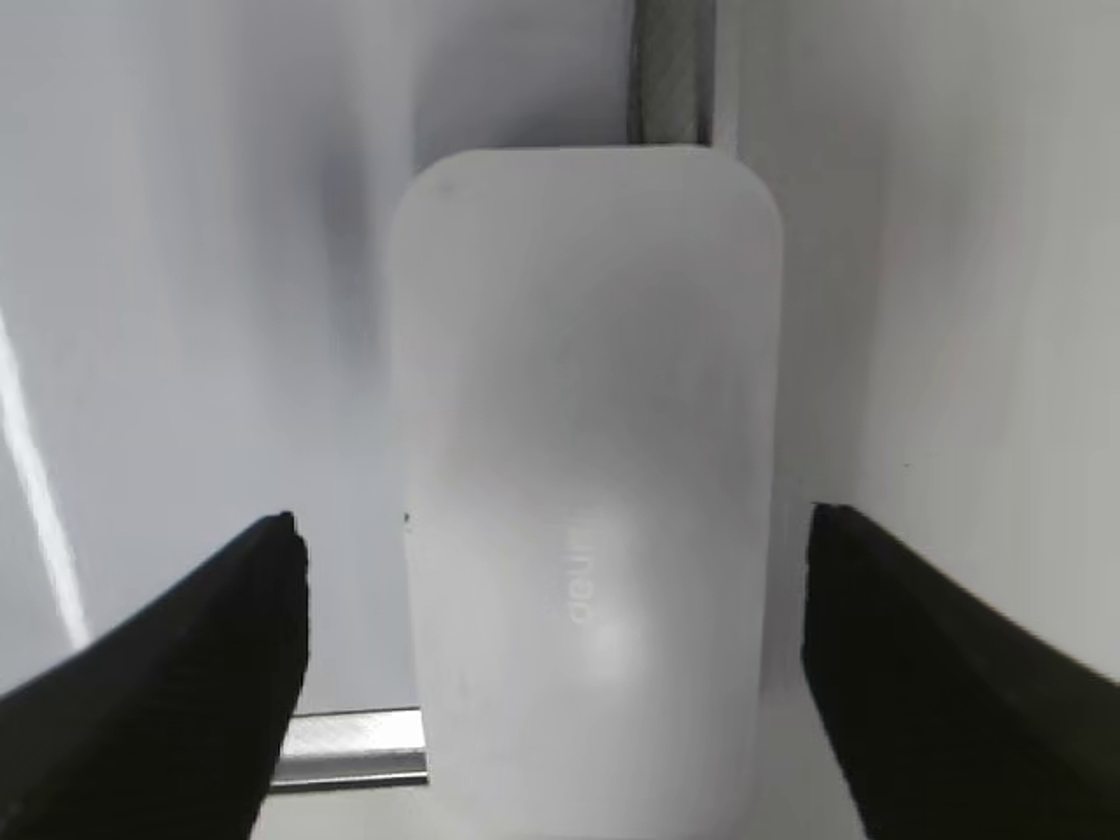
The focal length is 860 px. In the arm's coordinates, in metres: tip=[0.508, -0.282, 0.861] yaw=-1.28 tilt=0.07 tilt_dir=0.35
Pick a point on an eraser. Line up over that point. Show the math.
Eraser: at (587, 475)
Where the gripper would land: (553, 490)
Gap right in the image ≈ 0.006 m
Gap up in the image ≈ 0.003 m
Image right, in the arm's axes = (cos(yaw), sin(yaw)) = (cos(-1.28), sin(-1.28)) = (0.287, -0.958)
Image up, in the arm's axes = (-sin(yaw), cos(yaw)) = (0.958, 0.287)
Move = gap right × image right + gap up × image up = 0.006 × (0.287, -0.958) + 0.003 × (0.958, 0.287) = (0.005, -0.005) m
Target = tip + move = (0.508, -0.282) + (0.005, -0.005) = (0.513, -0.287) m
Length of the move = √(0.005² + (-0.005)²) = 0.007 m
Lined up to begin with (within 0.02 m)? 0.007 < 0.02, so yes
